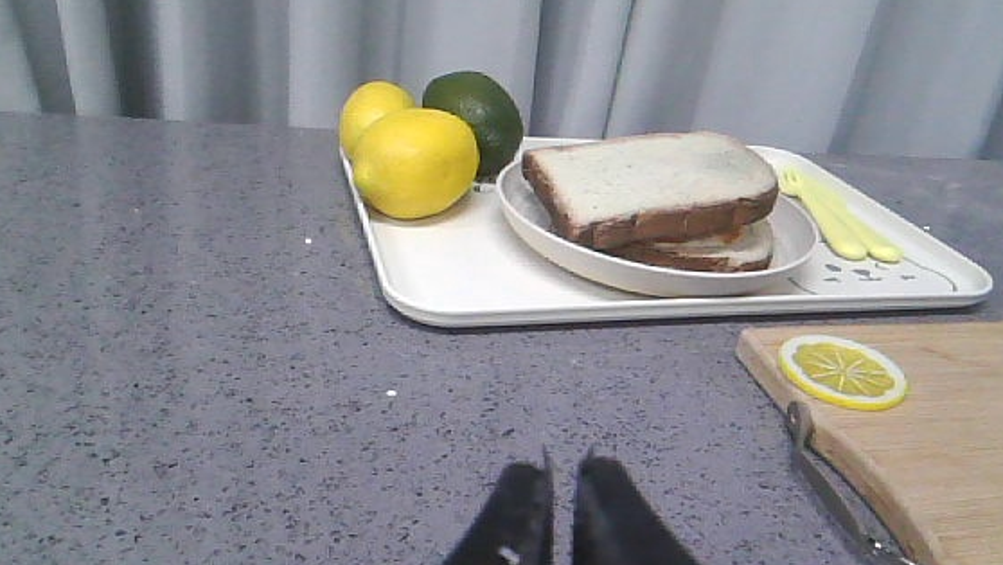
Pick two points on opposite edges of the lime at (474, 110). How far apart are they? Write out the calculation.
True span: about 7.2 cm
Endpoints: (448, 74), (510, 160)
Span in the image = sqrt((510 - 448)^2 + (160 - 74)^2) = 106 px
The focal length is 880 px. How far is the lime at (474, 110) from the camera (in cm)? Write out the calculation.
Depth = focal length * true span / span in the image = 880 * 7.2 / 106 = 59.8 cm
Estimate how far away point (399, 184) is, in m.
0.51
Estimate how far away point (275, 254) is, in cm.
47.7
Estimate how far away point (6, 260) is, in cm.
43.3
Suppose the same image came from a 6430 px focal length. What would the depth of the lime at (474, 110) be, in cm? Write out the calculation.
Depth = focal length * true span / span in the image = 6430 * 7.2 / 106 = 436.8 cm
